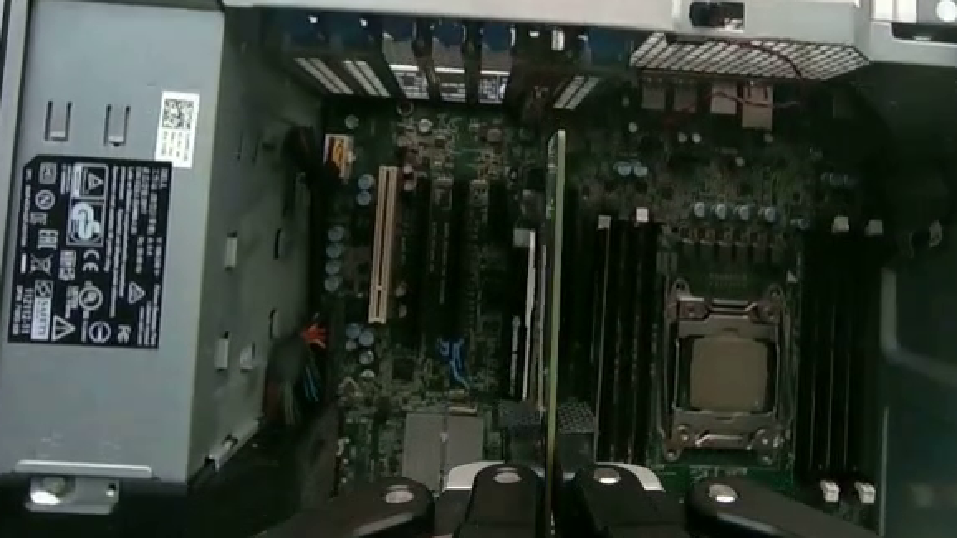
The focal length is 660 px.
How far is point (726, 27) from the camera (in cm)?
23.2
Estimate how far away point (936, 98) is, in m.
0.293
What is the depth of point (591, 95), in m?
0.323
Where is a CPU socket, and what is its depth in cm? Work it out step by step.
Pixel: (727, 361)
Endpoints: (725, 450), (729, 301)
Size in the image = √((729 - 725)² + (450 - 301)²) = 149 px
Real size ≈ 8.4 cm
Distance = focal length · real size / size in the image = 660 · 8.4 / 149 = 37.2 cm
